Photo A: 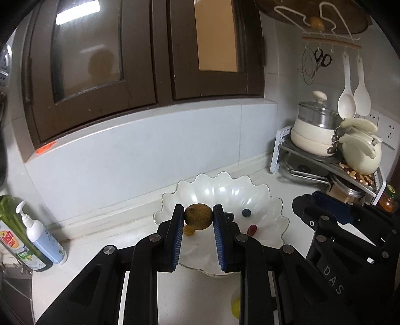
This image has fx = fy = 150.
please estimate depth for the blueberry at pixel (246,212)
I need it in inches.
14
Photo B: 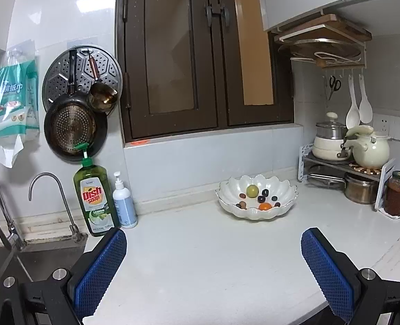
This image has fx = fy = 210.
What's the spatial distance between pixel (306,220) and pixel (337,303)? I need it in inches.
24
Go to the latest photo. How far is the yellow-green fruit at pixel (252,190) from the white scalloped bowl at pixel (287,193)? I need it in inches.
5
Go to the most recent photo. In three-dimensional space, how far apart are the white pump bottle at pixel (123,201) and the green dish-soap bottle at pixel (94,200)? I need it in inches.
4
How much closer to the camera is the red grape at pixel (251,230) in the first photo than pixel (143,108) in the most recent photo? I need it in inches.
17
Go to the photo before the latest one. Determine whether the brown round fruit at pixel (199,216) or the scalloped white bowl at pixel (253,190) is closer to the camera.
brown round fruit
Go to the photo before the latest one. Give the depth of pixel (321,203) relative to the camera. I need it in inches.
4
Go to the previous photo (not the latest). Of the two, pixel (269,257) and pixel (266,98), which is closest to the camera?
pixel (269,257)
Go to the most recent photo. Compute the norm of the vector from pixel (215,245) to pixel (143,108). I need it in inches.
21
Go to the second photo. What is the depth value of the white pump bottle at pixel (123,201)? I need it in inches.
25
